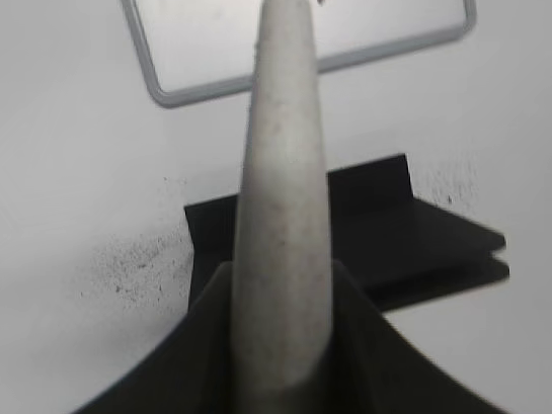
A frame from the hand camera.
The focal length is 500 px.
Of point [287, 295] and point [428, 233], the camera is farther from point [428, 233].
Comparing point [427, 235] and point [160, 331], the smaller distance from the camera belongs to point [427, 235].
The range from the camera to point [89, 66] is 12.4 inches.
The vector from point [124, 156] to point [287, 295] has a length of 10.5 inches.
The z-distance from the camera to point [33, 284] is 13.2 inches.
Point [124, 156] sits 12.9 inches from the camera.
